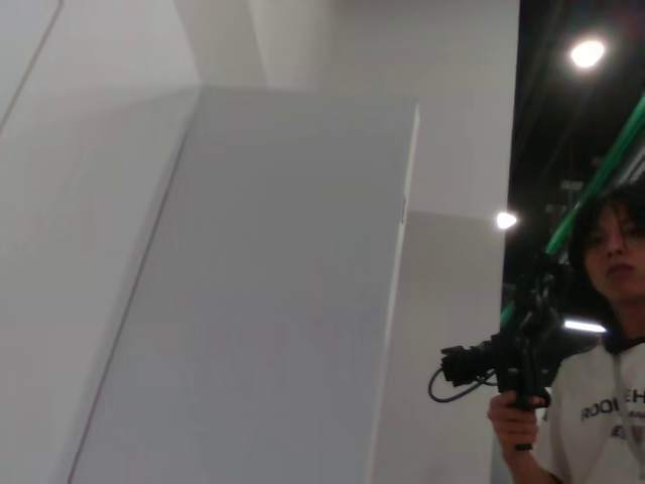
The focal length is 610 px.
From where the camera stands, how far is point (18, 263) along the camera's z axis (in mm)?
646

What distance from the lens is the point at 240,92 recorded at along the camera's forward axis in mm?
1077

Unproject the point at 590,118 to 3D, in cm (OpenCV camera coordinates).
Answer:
(188.5, -87.0, 426.2)

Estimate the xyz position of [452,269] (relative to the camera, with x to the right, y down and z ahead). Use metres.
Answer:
(0.465, 0.085, 2.099)

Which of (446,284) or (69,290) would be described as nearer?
(69,290)

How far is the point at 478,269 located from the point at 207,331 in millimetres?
1404

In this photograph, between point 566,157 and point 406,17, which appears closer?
point 406,17

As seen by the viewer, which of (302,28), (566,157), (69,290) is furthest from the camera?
(566,157)

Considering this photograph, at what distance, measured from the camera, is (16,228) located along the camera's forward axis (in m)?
0.637

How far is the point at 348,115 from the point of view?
1.033m

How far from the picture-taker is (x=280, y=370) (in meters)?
0.853

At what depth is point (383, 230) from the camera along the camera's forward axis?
0.935 m

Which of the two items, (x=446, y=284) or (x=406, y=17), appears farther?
(x=406, y=17)

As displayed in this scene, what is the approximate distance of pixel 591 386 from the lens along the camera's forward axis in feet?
3.600

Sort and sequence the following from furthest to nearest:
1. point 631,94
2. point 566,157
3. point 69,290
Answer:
point 566,157, point 631,94, point 69,290

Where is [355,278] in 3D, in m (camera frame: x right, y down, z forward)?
(0.058, 0.050, 0.904)

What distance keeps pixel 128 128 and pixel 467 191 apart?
162.3cm

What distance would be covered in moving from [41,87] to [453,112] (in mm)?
2011

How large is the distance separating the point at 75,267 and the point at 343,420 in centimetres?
39.6

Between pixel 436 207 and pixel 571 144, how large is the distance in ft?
9.149

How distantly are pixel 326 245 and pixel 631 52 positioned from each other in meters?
3.523

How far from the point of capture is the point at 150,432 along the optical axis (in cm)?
82.7

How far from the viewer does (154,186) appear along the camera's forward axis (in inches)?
37.39
